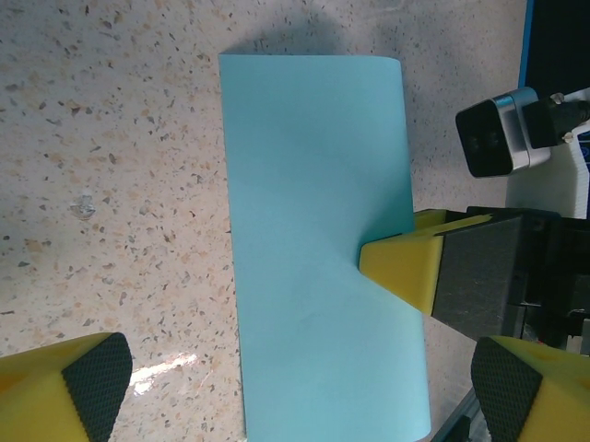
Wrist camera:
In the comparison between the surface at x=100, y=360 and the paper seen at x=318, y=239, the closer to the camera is the surface at x=100, y=360.
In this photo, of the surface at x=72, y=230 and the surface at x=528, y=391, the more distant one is the surface at x=72, y=230.
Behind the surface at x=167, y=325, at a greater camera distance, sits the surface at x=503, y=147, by 1.3 in.
